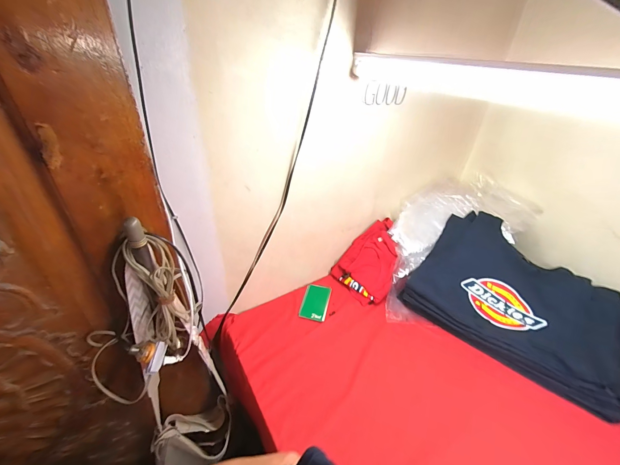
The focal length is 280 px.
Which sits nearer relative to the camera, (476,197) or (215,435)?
(215,435)

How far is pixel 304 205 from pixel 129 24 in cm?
52.0

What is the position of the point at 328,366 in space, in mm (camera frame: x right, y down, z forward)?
(50, 360, 748)

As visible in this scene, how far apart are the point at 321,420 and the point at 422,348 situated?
13.43 inches

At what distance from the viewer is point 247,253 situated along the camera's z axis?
2.584ft

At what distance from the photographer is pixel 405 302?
0.90 m

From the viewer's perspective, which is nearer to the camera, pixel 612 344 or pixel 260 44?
pixel 260 44

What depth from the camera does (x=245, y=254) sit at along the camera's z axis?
788 mm

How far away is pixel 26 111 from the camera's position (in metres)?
0.36

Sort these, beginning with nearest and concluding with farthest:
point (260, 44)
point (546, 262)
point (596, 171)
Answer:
point (260, 44)
point (596, 171)
point (546, 262)

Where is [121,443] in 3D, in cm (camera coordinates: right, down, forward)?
(-50.8, 56.9, 74.8)

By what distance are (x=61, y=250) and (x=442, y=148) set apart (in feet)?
3.64

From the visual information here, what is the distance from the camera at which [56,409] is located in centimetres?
58.8

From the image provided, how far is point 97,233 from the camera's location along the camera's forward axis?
48.4 cm

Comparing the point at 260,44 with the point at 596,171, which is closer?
the point at 260,44

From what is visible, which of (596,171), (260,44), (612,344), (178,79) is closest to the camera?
(178,79)

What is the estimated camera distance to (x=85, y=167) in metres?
0.42

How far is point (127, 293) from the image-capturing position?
49.8cm

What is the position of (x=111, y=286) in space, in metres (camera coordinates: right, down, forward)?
(-0.377, 0.102, 0.527)

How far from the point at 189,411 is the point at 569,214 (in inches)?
51.91

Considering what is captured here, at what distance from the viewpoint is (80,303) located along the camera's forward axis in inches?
20.49

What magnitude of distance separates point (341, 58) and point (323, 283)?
0.69 m

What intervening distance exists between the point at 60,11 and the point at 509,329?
1.12 metres
